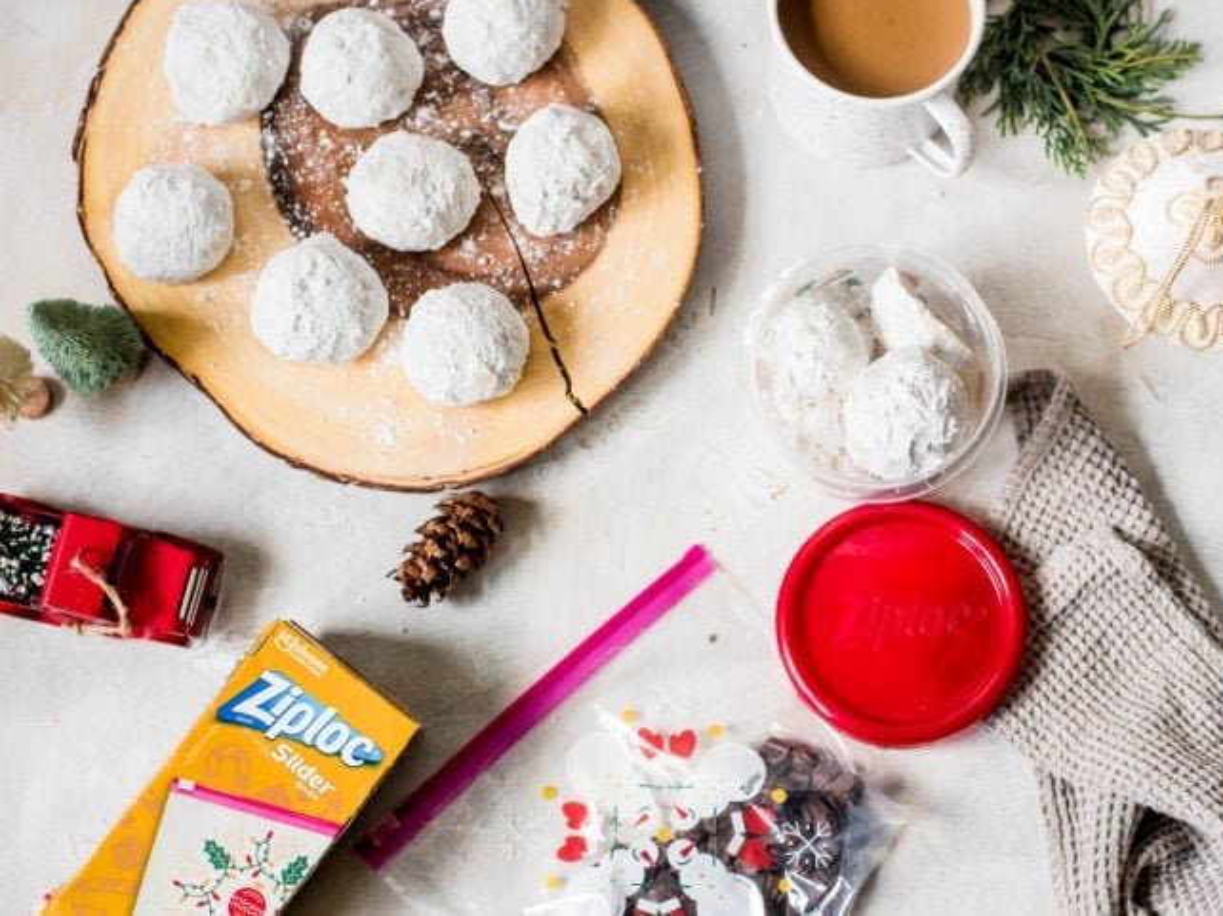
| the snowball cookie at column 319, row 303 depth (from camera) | 76.4cm |
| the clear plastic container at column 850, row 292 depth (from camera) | 80.0cm |
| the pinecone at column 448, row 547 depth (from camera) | 78.4cm |
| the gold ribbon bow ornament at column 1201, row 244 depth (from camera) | 73.3cm |
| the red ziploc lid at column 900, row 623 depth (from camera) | 79.9cm |
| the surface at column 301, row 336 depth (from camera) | 76.4cm |
